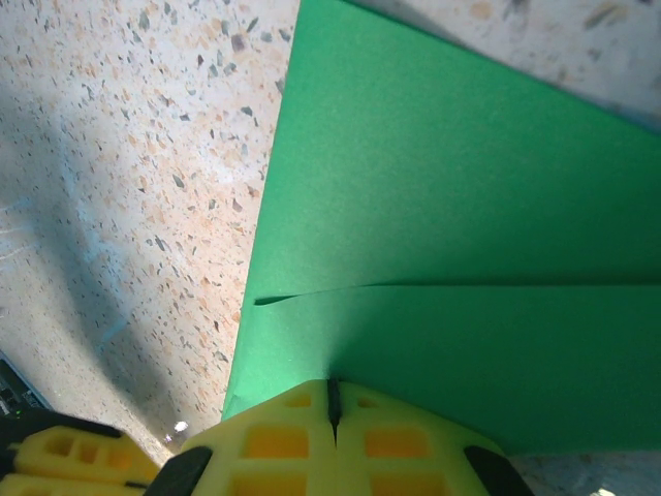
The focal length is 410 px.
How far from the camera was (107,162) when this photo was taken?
120 mm

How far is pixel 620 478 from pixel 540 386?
1.8 cm

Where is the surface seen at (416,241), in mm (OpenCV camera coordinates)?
(13, -2, 64)

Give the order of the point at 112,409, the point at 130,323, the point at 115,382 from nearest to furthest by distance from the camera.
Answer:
the point at 130,323 → the point at 115,382 → the point at 112,409

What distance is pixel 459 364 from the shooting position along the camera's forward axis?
68mm

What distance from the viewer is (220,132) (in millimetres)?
84

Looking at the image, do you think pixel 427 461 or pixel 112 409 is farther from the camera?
pixel 112 409

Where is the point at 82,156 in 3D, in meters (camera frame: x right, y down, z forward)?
(-0.080, -0.031, 0.129)

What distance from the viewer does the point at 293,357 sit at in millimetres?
94

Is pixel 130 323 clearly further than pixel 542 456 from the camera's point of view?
Yes

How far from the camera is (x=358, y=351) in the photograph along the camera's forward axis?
0.080 m

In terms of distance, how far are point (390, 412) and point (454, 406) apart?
0.011 m

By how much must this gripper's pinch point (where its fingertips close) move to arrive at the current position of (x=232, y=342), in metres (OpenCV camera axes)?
(-0.030, -0.009, 0.022)

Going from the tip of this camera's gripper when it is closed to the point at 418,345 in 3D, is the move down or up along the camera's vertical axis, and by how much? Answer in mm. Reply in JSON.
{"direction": "up", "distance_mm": 18}

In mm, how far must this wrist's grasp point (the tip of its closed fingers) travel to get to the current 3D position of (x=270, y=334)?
22

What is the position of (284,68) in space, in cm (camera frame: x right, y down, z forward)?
(-0.8, -3.1, 6.8)

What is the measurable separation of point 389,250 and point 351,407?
0.102ft

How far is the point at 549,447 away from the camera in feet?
0.206

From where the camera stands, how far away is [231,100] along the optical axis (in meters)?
0.079

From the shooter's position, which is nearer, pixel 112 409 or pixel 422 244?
pixel 422 244

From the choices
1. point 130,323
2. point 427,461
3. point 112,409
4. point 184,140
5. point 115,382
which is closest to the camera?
point 427,461

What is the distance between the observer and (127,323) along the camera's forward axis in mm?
162

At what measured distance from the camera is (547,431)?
0.204 ft

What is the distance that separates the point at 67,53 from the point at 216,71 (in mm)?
63

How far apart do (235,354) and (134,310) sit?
0.194 feet

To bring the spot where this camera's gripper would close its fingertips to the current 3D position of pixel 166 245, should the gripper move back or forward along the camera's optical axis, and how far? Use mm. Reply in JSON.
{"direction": "forward", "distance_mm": 24}

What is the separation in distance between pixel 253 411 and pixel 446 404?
0.115 ft
